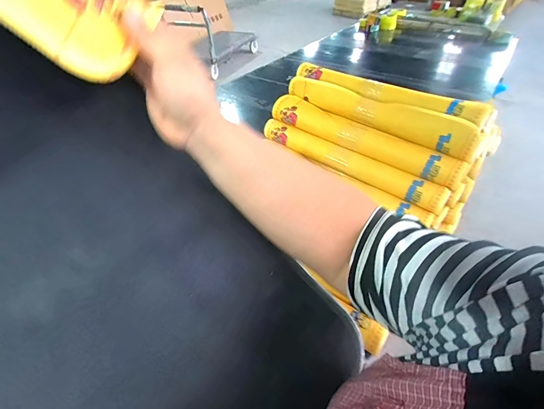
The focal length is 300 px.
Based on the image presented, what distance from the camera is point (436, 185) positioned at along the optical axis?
25.36 inches

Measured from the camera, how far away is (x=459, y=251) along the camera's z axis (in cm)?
26.7

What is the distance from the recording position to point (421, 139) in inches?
27.21

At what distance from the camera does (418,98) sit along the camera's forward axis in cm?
72.7

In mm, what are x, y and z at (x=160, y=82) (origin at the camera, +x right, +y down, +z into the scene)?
(-101, -110, 269)

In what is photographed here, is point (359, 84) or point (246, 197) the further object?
point (359, 84)

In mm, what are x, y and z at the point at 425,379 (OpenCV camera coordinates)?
(127, 144, 245)

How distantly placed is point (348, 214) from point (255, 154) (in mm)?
122

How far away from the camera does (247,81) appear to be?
1694mm

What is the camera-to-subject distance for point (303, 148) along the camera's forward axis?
0.834 m

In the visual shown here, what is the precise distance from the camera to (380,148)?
2.357 feet

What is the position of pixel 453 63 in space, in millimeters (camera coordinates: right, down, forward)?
(1171, -907, 1914)

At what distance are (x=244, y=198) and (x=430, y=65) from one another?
2213mm

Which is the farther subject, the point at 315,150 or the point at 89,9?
the point at 315,150

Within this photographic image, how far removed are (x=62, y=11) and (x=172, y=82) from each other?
0.279ft

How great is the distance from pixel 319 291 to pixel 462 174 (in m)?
0.463

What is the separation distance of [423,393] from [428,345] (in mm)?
43

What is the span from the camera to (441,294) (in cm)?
25.4

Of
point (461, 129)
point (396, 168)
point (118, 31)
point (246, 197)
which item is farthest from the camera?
point (396, 168)

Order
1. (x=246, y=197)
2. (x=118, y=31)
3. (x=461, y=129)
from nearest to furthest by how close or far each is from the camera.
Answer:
(x=118, y=31), (x=246, y=197), (x=461, y=129)

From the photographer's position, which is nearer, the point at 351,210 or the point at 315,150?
the point at 351,210

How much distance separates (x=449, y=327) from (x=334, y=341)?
0.156m

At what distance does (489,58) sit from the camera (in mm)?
1959
